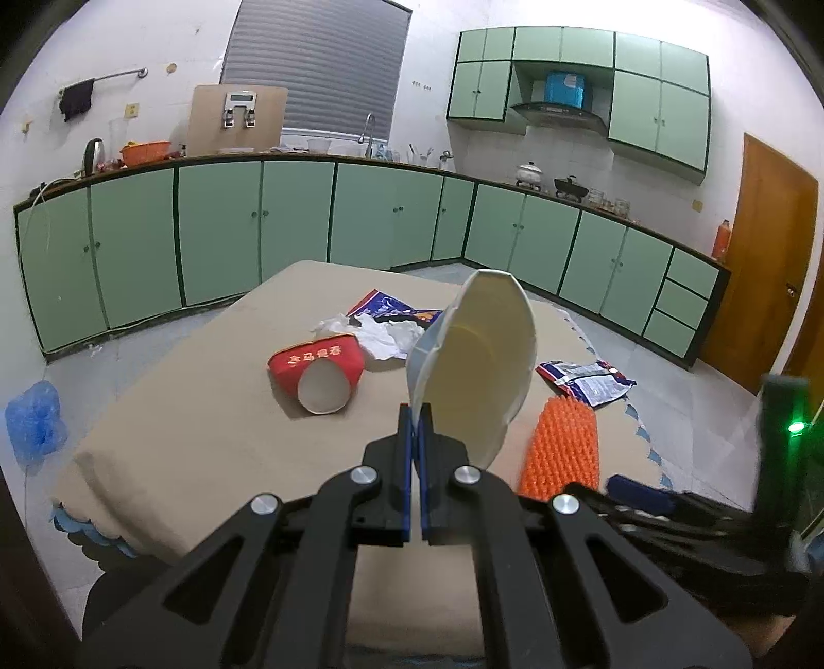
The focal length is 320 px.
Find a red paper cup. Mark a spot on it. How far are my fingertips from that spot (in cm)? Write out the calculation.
Where the fingertips would meet: pixel (413, 420), depth: about 13.1 cm
Red paper cup: pixel (317, 371), depth: about 25.3 cm
Ahead = object depth - fingertip depth = 25.3 - 13.1 = 12.2 cm
Right of the fingertips: about -8.0 cm
Down from the fingertips: about -0.7 cm
Straight-line distance = sqrt(ahead^2 + right^2 + down^2) = sqrt(12.2^2 + (-8.0)^2 + (-0.7)^2) = 14.6 cm
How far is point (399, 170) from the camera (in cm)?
183.6
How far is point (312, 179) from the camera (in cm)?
147.9
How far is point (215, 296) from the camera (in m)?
1.379
